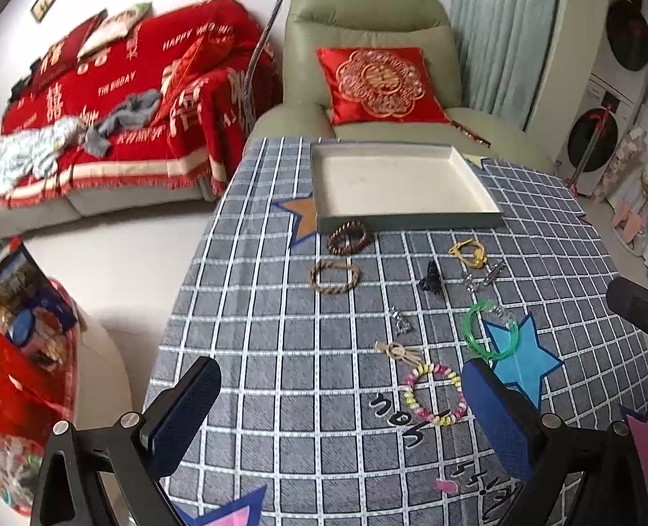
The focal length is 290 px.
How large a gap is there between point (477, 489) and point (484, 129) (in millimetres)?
1045

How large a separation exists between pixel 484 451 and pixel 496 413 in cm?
22.3

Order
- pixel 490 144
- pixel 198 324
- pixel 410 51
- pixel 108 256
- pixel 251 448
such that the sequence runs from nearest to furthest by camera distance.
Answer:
pixel 251 448, pixel 198 324, pixel 490 144, pixel 410 51, pixel 108 256

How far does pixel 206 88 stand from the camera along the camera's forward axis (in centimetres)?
73.2

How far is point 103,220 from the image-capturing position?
4.182ft

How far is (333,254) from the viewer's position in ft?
1.222

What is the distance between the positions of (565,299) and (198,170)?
1.074 metres

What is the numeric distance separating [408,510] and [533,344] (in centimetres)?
24.7

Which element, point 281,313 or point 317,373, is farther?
point 281,313

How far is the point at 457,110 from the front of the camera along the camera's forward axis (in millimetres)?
980

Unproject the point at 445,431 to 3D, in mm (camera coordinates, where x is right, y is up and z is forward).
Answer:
(119, -166, 228)

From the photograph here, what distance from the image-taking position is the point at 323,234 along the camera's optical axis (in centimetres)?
39.1

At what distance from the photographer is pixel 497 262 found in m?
0.361

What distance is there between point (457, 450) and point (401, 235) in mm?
286

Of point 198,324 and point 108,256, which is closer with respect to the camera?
point 198,324

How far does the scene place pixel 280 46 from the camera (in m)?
1.207

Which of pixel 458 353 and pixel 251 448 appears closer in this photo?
pixel 251 448

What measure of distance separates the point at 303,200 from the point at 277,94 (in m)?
1.186

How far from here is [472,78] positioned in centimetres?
103.8

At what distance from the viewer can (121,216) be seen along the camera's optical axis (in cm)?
128.0

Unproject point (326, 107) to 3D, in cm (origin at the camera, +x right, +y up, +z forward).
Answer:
(0.4, 62.7, 103.2)

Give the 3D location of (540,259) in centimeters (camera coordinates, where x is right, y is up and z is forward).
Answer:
(34.4, 0.9, 36.4)

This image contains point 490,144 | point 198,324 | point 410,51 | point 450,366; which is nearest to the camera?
point 450,366
